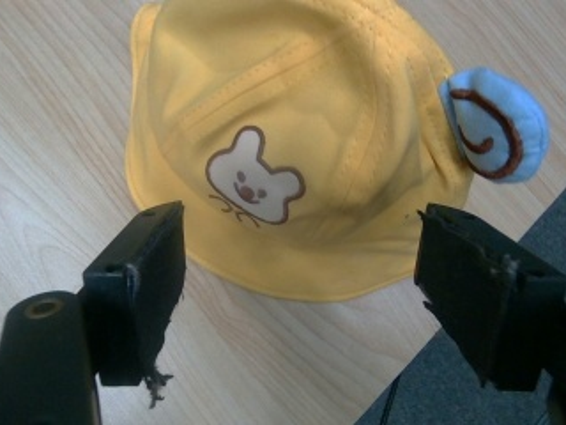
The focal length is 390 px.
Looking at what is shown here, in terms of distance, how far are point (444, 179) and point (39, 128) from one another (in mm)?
224

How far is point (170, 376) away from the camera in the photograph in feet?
0.708

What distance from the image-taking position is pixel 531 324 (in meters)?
0.071

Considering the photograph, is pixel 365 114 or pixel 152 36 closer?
pixel 365 114

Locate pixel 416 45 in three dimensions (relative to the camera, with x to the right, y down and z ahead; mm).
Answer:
(45, -57, 133)

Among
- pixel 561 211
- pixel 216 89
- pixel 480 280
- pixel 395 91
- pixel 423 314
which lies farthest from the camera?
pixel 561 211

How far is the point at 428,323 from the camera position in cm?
25.8

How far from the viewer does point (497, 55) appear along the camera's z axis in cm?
31.4

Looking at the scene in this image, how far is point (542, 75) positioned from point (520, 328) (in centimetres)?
32.8

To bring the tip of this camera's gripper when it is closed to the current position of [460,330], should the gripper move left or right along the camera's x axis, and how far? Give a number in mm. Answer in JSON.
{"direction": "right", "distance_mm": 35}

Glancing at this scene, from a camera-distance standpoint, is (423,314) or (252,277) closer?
(252,277)

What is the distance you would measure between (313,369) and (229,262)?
0.274ft

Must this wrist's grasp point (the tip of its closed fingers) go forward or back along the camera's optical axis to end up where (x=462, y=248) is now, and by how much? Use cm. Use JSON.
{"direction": "back", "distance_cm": 2.9}

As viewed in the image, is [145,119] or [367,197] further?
[145,119]

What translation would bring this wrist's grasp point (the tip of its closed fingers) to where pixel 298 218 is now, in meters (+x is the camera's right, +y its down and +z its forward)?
(0.004, -0.004, 0.057)

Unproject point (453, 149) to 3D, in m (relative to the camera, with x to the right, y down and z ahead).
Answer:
(0.068, -0.025, 0.156)

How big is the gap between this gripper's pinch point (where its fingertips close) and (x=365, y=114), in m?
0.060

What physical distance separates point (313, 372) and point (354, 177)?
0.461 feet

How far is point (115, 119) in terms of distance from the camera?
233mm

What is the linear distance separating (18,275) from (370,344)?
21.2 centimetres

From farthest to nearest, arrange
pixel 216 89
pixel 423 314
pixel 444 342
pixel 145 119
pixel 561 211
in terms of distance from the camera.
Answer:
1. pixel 561 211
2. pixel 444 342
3. pixel 423 314
4. pixel 145 119
5. pixel 216 89

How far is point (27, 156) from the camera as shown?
21.7 cm

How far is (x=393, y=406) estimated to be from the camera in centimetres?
90.3

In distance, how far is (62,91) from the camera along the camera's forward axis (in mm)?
228

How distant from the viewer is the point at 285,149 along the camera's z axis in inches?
6.16

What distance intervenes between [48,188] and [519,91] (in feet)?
0.759

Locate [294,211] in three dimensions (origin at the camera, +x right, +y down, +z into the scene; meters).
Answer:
(0.005, 0.000, 0.167)
